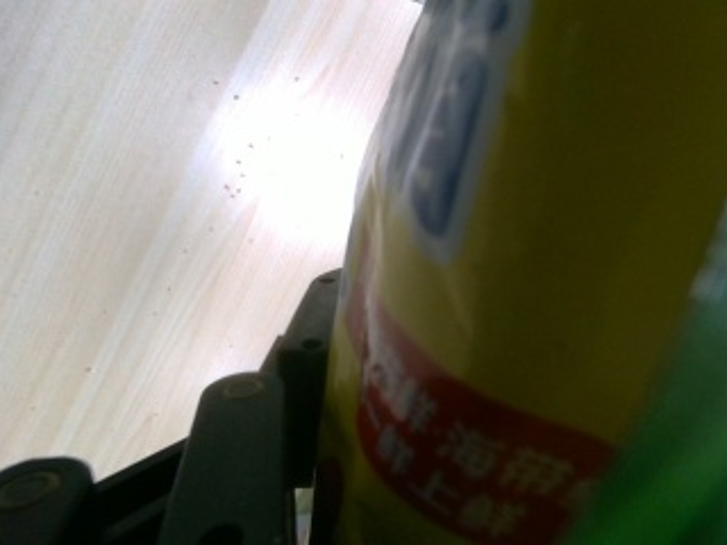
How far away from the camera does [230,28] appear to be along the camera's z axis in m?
0.221

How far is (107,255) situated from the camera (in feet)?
0.729

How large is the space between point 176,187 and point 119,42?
0.071 m

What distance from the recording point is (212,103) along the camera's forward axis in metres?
0.232

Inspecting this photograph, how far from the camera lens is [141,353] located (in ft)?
0.904

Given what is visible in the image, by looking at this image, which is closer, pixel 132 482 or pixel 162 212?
pixel 132 482

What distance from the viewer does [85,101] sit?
7.08 inches

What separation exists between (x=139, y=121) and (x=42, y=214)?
0.050 meters

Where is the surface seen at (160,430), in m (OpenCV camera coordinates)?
(-0.130, 0.102, 0.330)

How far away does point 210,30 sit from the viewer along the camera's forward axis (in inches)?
8.34

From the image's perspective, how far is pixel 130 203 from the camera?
0.219 m

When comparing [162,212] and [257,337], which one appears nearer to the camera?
[162,212]

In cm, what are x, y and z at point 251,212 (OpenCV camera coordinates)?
(-6.6, -3.6, 30.3)

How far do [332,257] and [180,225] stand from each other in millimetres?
208

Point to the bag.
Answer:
(562, 228)

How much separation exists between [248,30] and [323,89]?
0.275 feet

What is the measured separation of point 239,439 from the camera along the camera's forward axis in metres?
0.065

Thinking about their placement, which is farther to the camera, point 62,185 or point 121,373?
point 121,373
